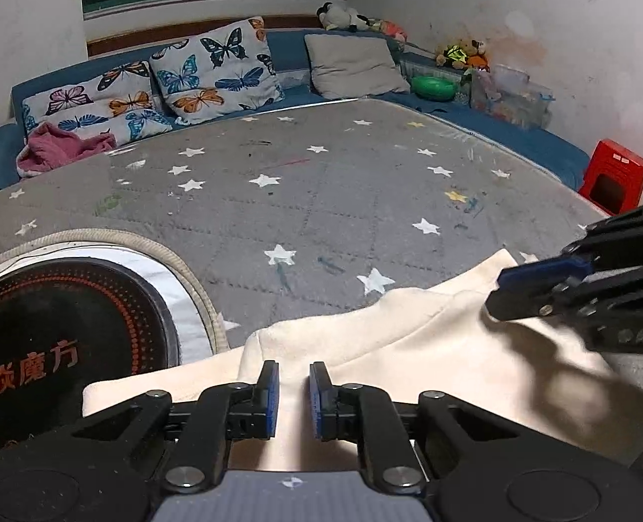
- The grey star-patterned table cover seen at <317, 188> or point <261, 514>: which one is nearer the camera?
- point <261, 514>
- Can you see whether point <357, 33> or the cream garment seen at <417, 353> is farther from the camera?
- point <357, 33>
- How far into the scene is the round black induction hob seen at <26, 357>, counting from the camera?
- 17.8 cm
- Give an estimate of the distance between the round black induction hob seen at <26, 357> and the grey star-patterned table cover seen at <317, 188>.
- 28.3 cm
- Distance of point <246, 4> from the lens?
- 205.9 cm
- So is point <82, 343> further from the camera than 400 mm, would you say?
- no
